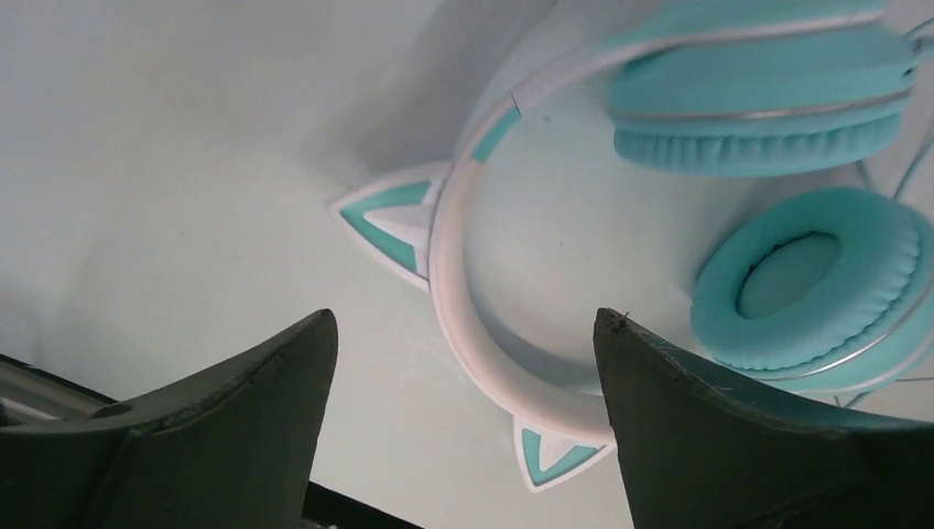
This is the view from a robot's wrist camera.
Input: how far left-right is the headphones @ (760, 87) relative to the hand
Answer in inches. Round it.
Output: 3 to the right
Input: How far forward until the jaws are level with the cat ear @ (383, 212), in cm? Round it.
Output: 5
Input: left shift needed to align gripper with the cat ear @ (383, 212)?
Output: Yes.
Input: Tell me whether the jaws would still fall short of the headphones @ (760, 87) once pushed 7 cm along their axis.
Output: No.
